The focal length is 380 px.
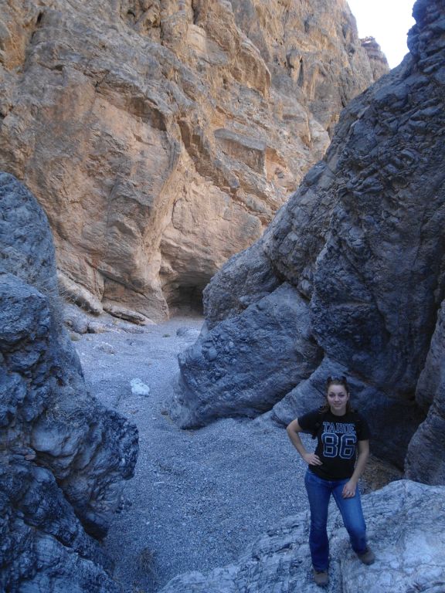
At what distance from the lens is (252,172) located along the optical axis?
2130cm

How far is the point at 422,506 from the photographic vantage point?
2.73 metres

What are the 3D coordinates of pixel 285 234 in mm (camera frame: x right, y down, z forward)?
(1153, -1138, 7004)

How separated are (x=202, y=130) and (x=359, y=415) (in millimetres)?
18217

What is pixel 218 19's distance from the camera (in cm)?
2148

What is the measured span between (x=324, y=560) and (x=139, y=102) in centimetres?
1702

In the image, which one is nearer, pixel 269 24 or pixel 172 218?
pixel 172 218

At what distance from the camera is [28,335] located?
9.66 feet

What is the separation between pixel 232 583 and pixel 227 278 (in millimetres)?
5848

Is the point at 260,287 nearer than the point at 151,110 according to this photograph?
Yes

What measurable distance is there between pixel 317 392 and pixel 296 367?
0.69m

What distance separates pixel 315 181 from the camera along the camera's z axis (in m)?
6.61

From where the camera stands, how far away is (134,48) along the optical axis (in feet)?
53.5

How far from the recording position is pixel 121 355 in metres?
10.8

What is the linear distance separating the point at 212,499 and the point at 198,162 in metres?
17.1

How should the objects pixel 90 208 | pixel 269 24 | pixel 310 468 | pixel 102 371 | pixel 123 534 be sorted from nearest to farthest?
1. pixel 310 468
2. pixel 123 534
3. pixel 102 371
4. pixel 90 208
5. pixel 269 24

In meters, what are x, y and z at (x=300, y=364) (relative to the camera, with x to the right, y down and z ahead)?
(1.27, 1.10, 6.22)

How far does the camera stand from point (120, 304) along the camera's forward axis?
55.3ft

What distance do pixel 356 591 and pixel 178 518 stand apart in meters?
2.50

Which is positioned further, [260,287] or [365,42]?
[365,42]

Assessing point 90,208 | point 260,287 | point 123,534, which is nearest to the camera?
point 123,534

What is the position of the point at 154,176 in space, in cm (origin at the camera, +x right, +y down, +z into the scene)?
(-288, -512, 1630)

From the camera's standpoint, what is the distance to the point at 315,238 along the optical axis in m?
6.43
